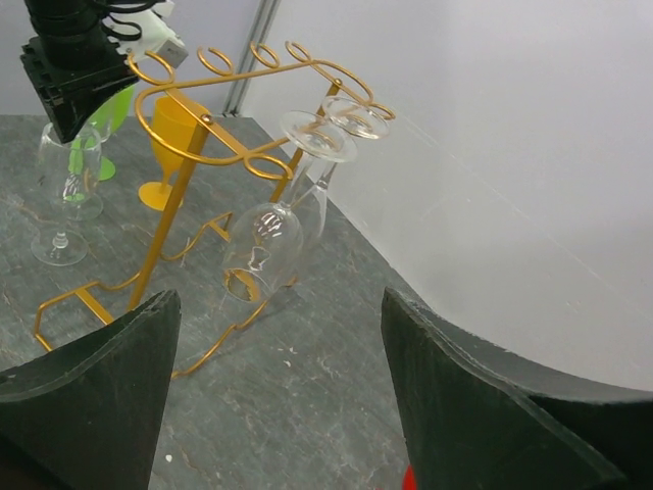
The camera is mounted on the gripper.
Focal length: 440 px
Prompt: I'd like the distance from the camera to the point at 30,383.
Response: 0.067 m

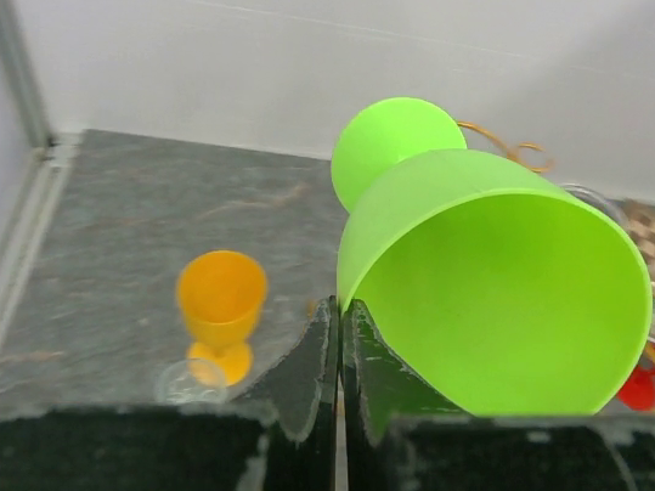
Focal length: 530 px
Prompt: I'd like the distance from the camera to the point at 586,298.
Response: 0.156 m

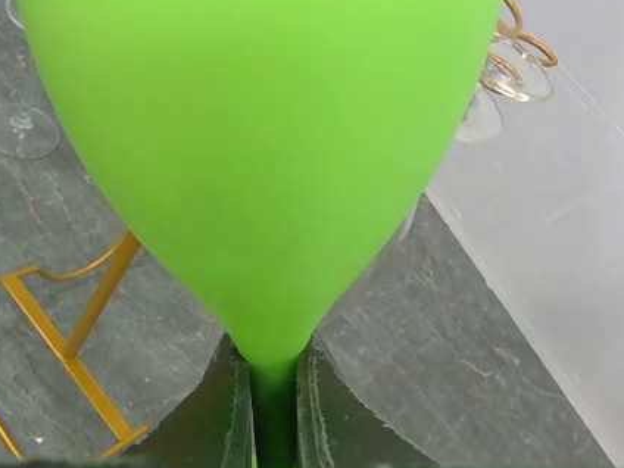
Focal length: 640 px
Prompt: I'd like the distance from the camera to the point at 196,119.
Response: 0.079 m

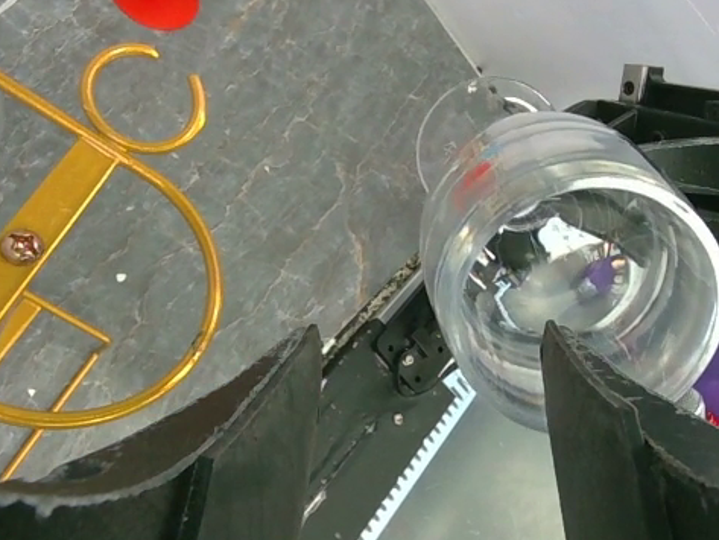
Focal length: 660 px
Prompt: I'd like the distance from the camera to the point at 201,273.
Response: 0.547 m

